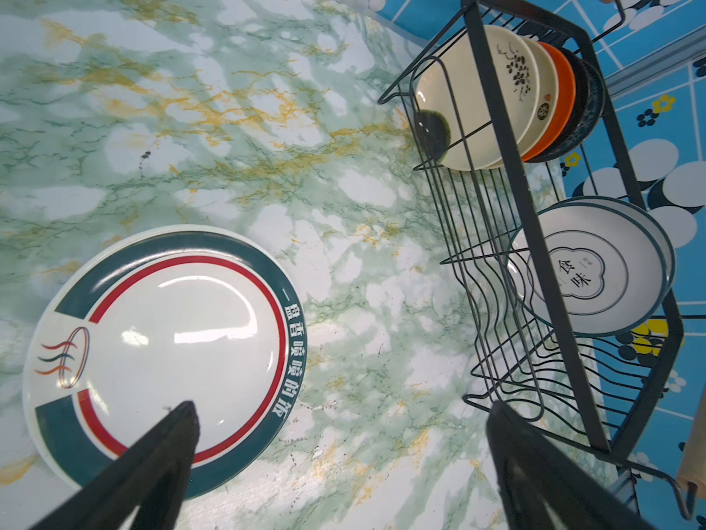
- So is the rack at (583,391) left of the fingers, or right of them?
- Right.
- If I'm looking through this camera, how far away is the rack in cm?
- 25.6 centimeters.
